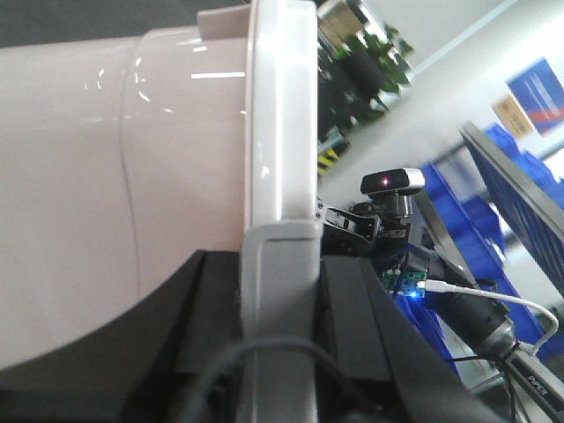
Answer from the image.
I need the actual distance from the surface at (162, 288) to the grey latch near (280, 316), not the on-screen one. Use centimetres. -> about 2.6 centimetres
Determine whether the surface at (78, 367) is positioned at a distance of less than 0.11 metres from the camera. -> yes
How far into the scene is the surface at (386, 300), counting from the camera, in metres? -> about 0.094 metres
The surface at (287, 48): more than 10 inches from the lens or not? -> no
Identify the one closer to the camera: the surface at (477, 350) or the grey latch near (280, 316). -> the grey latch near (280, 316)
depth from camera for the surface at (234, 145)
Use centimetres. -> about 13.4 centimetres
